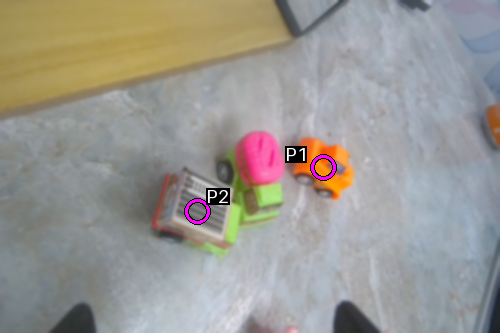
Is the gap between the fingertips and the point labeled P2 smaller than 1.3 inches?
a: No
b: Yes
a
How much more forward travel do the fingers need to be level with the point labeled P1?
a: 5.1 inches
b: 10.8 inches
a
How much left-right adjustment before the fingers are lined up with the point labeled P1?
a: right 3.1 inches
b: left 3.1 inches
a
